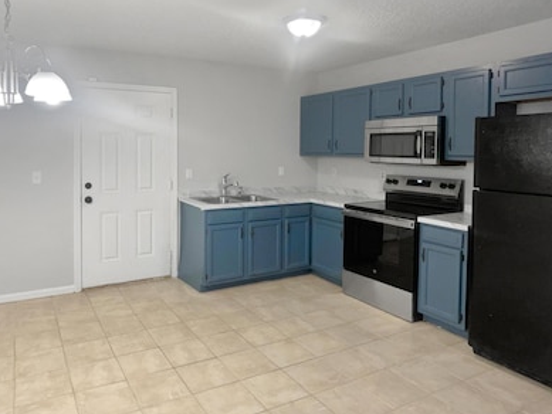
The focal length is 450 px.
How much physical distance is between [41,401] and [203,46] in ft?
10.3

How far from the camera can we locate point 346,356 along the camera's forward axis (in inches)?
123

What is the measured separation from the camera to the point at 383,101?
171 inches

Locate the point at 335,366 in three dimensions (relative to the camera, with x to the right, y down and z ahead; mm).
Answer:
(384, 1042, 2990)

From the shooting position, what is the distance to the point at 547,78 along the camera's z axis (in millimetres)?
3104

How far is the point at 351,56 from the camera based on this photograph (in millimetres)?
4585

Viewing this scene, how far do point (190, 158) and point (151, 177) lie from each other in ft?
1.58

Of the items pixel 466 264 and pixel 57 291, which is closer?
pixel 466 264

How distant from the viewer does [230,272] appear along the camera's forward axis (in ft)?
14.7

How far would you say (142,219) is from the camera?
183 inches

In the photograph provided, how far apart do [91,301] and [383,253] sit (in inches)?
106

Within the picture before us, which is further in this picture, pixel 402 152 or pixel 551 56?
pixel 402 152

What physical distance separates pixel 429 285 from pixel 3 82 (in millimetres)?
3165

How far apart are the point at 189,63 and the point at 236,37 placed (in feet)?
3.60

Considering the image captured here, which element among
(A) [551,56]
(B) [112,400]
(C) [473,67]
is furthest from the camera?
(C) [473,67]

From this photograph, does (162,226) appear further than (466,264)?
Yes

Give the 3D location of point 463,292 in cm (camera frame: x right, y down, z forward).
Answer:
(136, 62, 336)

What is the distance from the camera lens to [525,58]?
322 cm

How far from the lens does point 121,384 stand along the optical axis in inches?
106

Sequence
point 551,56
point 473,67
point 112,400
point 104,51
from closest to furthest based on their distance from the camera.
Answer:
1. point 112,400
2. point 551,56
3. point 473,67
4. point 104,51

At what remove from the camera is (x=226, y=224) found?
4408 millimetres

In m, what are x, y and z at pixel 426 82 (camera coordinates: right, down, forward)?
(1.29, -1.08, 3.93)

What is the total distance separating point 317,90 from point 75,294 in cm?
364
